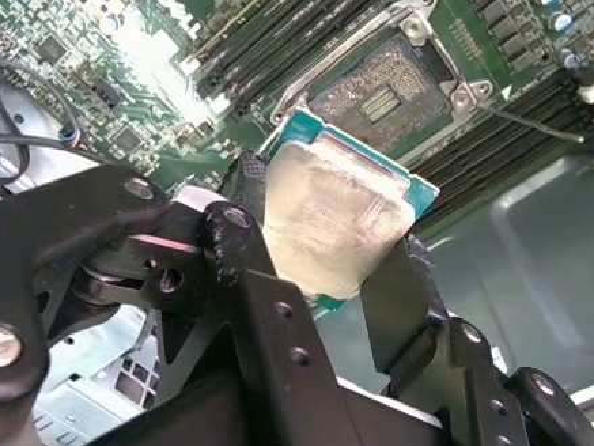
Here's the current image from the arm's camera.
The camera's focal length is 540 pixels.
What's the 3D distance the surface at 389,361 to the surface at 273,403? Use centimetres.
The distance separating the surface at 389,361 and the surface at 273,403 is roughly 6.3 cm.
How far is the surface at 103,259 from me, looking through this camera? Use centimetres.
The surface at 103,259 has a depth from the camera of 10.1 cm.
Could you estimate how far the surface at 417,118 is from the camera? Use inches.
The camera sees the surface at 417,118 at a depth of 11.6 in.
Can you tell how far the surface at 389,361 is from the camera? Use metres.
Relative to the camera, the surface at 389,361 sits at a depth of 0.125 m.
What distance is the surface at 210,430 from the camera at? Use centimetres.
Measured from the camera, the surface at 210,430 is 6.8 cm away.
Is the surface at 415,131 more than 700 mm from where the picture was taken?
no
